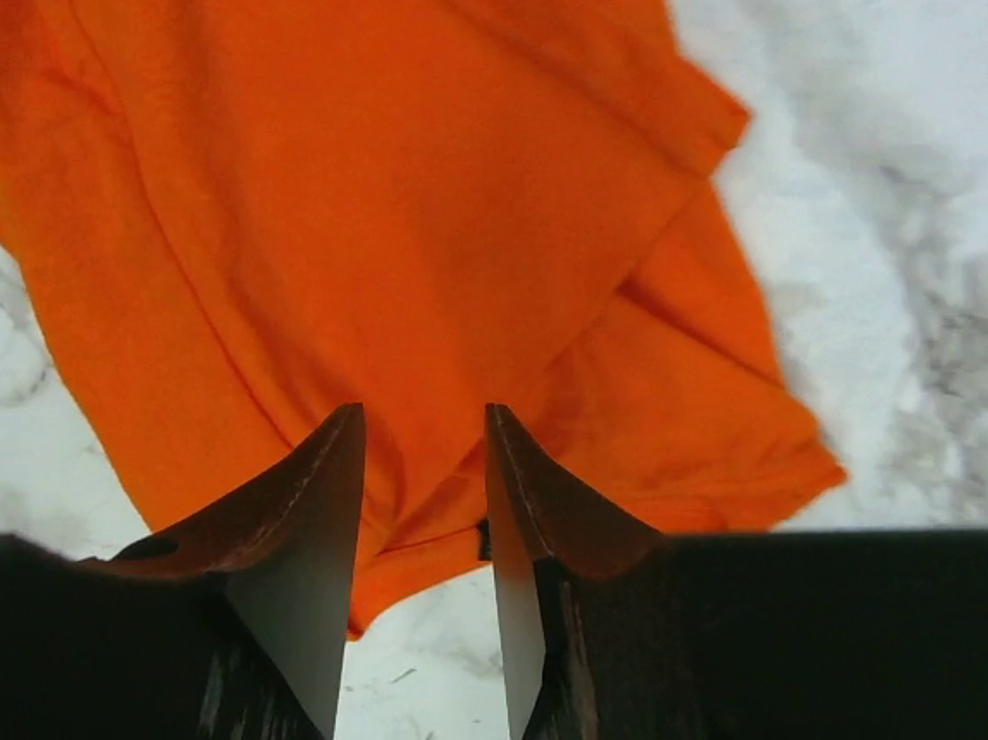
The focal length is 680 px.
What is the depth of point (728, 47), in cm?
17.4
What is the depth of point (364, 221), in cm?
19.0
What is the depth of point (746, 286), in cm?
19.2
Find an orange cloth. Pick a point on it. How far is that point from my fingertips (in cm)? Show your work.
Where the fingertips would meet: at (422, 420), depth ≈ 14.9 cm
Orange cloth: at (298, 164), depth ≈ 18.6 cm
Forward = object depth − fingertip depth = 18.6 − 14.9 = 3.7 cm
Right of the fingertips ≈ -3.6 cm
Down from the fingertips ≈ -6.5 cm
Straight-line distance = √(forward² + right² + down²) = √(3.7² + (-3.6)² + (-6.5)²) = 8.3 cm
